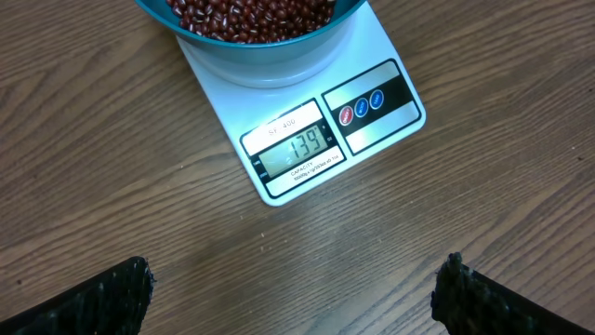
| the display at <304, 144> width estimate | 20 mm. |
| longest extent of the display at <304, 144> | 51 mm. |
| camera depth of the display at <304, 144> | 237 mm. |
